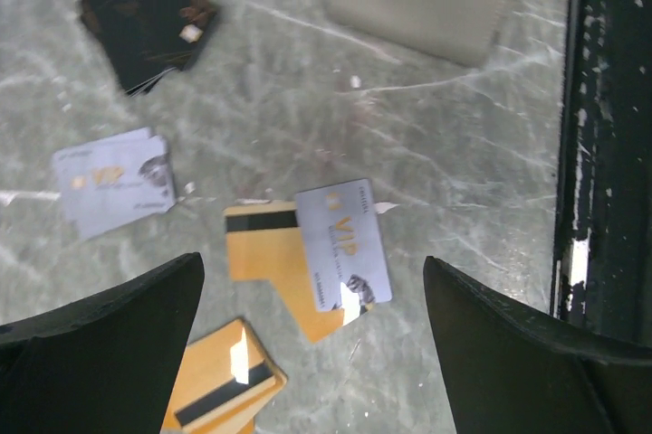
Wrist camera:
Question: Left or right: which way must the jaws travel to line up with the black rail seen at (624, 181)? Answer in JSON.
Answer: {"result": "right"}

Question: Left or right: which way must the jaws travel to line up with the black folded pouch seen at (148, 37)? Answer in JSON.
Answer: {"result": "left"}

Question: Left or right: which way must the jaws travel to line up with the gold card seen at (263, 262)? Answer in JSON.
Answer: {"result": "left"}

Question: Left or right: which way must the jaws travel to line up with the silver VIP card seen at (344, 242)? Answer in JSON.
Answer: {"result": "right"}

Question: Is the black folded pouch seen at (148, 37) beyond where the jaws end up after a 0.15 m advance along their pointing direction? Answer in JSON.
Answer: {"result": true}

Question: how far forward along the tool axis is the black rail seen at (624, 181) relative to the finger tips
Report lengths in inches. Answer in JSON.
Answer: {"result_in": 3.7}

